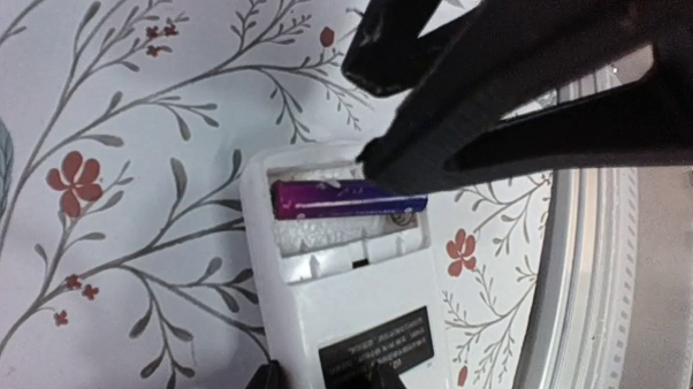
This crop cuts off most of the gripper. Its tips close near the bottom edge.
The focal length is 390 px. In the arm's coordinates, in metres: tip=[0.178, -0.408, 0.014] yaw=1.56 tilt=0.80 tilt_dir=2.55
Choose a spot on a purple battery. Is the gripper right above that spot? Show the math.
Purple battery: pixel (296, 198)
Spot straight below the gripper: (326, 379)
Error right in the picture ≈ -0.009 m
Error up in the picture ≈ 0.047 m
Picture right, in the arm's axes = (cos(yaw), sin(yaw)) = (cos(1.56), sin(1.56)) = (0.011, 1.000)
Picture up, in the arm's axes = (-sin(yaw), cos(yaw)) = (-1.000, 0.011)
Move = error right * picture right + error up * picture up = -0.009 * (0.011, 1.000) + 0.047 * (-1.000, 0.011) = (-0.047, -0.008) m
Target = tip + move = (0.178, -0.408) + (-0.047, -0.008) = (0.131, -0.416) m
Length of the move = sqrt((-0.047)^2 + (-0.008)^2) = 0.048 m
Lined up (within 0.02 m)? 0.048 >= 0.02, so no
